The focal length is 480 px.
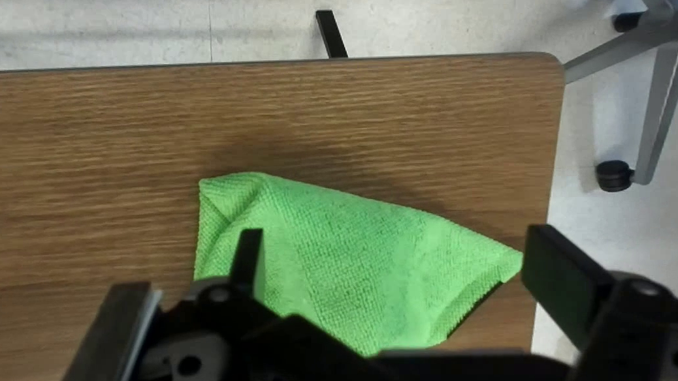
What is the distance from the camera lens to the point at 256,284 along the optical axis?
0.124 meters

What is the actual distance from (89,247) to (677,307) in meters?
0.254

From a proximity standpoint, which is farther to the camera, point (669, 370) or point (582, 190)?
point (582, 190)

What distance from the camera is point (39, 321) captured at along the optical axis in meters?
0.258

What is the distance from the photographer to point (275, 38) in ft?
2.995

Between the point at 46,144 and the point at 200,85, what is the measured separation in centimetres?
8.2

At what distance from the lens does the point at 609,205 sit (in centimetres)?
114.7

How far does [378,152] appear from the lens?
27.5 cm

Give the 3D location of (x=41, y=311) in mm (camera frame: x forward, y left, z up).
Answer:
(257, 164, -67)

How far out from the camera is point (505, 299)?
0.323m

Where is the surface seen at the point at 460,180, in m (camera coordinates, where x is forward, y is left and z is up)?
(0.291, -0.073, 0.006)

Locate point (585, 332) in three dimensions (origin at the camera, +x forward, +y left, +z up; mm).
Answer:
(130, -65, -38)

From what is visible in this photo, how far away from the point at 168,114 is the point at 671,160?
124.0 centimetres

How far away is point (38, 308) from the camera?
0.839 ft

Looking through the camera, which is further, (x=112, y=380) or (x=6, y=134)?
(x=6, y=134)

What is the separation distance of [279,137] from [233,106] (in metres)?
0.029

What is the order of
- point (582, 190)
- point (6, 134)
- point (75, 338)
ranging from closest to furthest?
point (6, 134)
point (75, 338)
point (582, 190)

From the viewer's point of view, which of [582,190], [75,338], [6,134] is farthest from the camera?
[582,190]

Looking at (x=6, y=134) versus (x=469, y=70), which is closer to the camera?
(x=6, y=134)

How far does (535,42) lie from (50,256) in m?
1.001

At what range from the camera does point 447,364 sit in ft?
0.310

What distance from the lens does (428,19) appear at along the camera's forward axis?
956 mm

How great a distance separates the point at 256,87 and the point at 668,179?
48.06 inches
